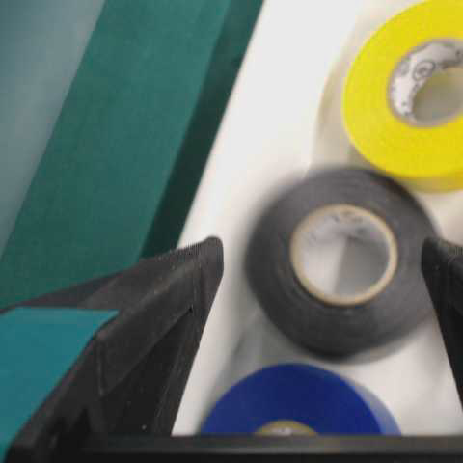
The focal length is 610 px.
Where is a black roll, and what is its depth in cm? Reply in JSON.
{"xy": [280, 289], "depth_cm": 22.8}
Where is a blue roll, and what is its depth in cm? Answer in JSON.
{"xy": [298, 400], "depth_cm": 19.8}
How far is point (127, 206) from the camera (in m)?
0.258
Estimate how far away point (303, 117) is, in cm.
25.2
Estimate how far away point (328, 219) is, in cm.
23.8
